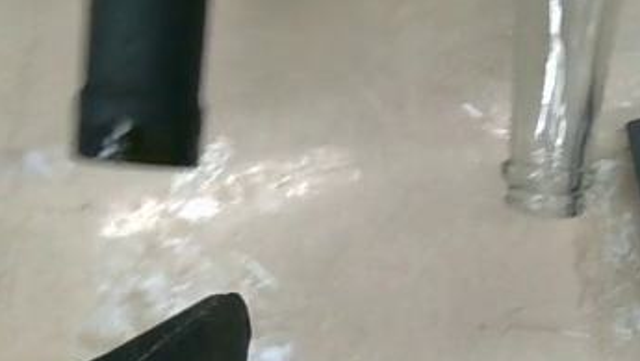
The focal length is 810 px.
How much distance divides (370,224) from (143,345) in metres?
0.225

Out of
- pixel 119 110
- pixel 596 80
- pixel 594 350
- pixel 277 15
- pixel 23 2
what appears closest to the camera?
pixel 119 110

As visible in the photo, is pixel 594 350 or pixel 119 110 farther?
pixel 594 350

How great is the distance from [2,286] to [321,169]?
161 millimetres

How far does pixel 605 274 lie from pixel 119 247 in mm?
211

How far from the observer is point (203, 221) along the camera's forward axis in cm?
36.2

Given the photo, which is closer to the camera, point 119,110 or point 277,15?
point 119,110

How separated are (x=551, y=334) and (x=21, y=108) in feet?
0.832

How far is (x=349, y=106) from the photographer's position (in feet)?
1.112

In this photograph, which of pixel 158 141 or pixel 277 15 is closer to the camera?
pixel 158 141

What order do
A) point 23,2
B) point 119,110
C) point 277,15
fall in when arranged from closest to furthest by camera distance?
point 119,110
point 277,15
point 23,2

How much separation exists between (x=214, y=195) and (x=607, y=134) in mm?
168

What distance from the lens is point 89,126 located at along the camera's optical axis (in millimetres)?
197

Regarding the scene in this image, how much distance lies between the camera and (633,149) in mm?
284

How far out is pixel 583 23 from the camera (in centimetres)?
26.5

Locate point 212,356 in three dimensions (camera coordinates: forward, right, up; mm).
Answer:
(131, -16, -28)

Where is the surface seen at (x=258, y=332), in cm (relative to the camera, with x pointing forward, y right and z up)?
(35.6, -2.5, -6.6)

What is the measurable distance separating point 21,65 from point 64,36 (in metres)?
0.025

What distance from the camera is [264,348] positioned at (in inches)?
13.99

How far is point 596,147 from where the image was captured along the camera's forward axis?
306mm

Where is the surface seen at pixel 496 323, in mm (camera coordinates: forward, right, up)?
(322, 72, -59)

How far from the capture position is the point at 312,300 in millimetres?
347

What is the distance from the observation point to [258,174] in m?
0.353
